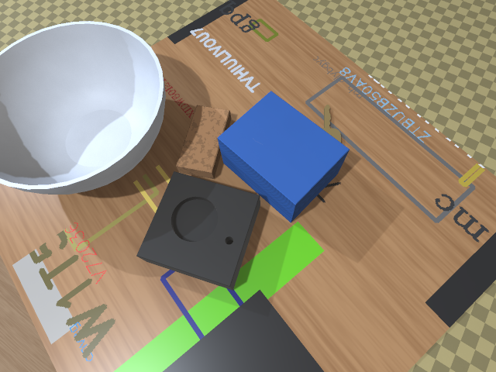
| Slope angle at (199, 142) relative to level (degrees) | 0 degrees |
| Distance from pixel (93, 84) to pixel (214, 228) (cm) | 18.8 cm |
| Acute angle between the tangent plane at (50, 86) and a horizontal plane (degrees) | 53 degrees |
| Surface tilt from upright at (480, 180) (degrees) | 90 degrees |
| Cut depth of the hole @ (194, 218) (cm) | 0.6 cm |
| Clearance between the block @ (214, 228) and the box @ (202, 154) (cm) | 0.9 cm |
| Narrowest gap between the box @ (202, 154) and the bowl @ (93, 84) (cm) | 2.3 cm |
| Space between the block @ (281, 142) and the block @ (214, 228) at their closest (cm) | 0.6 cm |
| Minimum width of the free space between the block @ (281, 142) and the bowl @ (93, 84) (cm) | 4.5 cm |
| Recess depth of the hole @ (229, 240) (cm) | 1.1 cm |
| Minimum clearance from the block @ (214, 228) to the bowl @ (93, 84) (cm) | 2.5 cm |
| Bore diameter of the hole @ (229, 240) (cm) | 0.6 cm |
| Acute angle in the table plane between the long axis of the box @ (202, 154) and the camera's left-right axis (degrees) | 77 degrees |
